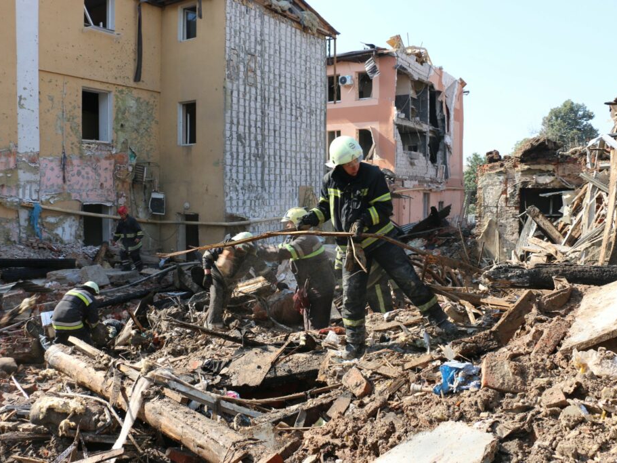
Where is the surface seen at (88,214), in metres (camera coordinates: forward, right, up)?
(13.69, -5.42, 0.42)

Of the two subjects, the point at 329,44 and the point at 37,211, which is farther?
the point at 329,44

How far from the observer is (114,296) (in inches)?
426

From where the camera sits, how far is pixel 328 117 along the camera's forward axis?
26.5 metres

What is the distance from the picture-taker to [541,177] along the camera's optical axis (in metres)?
12.6

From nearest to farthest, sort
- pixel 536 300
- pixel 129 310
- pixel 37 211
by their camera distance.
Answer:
pixel 536 300 → pixel 129 310 → pixel 37 211

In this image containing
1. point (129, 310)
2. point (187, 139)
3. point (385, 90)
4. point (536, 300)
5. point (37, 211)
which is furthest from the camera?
point (385, 90)

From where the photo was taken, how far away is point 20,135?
12.6 metres

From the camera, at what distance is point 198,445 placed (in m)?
4.11

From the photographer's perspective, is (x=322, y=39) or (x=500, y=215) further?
(x=322, y=39)

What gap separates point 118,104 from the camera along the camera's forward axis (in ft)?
47.5

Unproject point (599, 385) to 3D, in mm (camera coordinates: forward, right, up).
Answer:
(3693, 1936, -1024)

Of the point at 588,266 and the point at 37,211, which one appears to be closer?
the point at 588,266

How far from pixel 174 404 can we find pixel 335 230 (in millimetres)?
2337

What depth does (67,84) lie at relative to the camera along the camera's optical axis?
44.1 ft

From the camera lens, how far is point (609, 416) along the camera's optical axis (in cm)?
346

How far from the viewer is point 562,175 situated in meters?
12.3

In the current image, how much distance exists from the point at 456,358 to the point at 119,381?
301 cm

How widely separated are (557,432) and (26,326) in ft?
23.5

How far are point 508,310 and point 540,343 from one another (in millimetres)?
644

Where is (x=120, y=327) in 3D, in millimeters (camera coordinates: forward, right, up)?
(8212, -2782, -1411)

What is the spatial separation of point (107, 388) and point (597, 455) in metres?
4.03

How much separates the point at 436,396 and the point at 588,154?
6.52 metres
